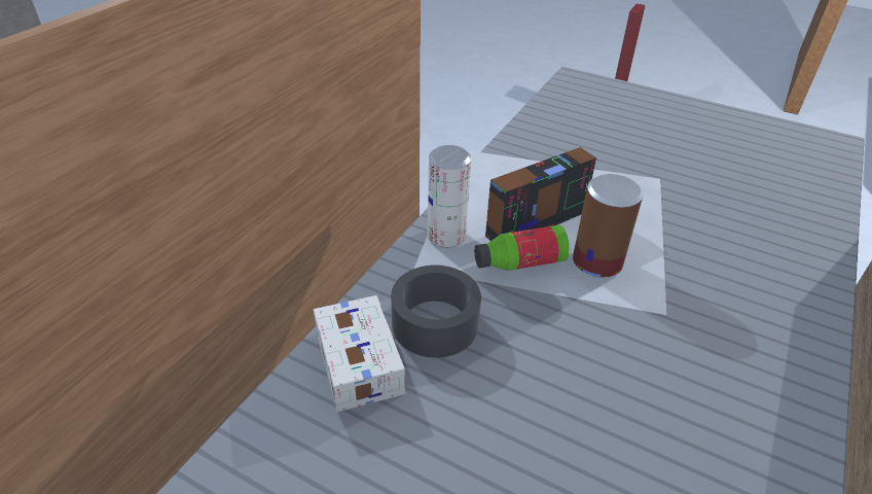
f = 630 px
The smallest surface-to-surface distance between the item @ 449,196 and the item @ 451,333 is 8.5 cm.
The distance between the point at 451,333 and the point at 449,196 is 19.1 cm.
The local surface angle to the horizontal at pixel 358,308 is 0 degrees.
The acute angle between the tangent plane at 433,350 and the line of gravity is 0 degrees.
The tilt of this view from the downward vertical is 50 degrees.
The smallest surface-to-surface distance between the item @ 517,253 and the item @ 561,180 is 0.9 cm.
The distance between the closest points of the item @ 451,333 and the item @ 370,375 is 1.2 cm.
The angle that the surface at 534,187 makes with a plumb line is 1 degree.
